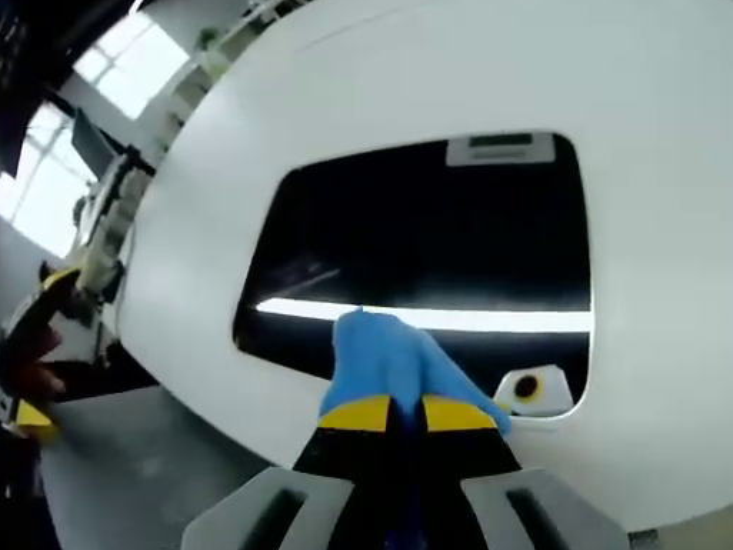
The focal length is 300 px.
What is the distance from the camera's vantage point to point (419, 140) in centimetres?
20.0

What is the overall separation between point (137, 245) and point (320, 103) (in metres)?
0.480

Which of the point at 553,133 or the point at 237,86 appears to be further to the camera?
the point at 237,86

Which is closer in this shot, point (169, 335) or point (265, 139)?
point (169, 335)

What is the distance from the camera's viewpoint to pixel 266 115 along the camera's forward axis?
36.5 centimetres

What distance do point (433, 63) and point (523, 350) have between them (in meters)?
0.266

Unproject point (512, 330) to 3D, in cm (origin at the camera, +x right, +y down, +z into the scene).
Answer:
(6.5, 2.6, 12.4)

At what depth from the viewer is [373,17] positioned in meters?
0.369

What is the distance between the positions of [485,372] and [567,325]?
0.044m

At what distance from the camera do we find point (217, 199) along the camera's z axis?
1.082ft

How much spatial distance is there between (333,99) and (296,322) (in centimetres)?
24.2

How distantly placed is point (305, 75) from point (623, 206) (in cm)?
42.8

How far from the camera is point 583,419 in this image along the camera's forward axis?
0.312 ft

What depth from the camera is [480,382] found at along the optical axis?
0.401 feet

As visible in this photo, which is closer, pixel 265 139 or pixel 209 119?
pixel 265 139

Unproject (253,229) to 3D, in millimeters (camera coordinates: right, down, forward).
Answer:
(-103, -41, 259)

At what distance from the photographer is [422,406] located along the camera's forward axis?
102 millimetres

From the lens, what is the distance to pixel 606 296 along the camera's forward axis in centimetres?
10.8

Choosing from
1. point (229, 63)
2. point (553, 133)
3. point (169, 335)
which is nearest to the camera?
point (553, 133)

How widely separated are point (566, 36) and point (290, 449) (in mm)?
408

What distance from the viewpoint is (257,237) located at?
0.251 m

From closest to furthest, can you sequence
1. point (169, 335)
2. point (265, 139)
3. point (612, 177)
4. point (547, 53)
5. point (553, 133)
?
point (612, 177) < point (553, 133) < point (547, 53) < point (169, 335) < point (265, 139)

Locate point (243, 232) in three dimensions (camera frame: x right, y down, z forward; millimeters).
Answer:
(-117, -39, 266)
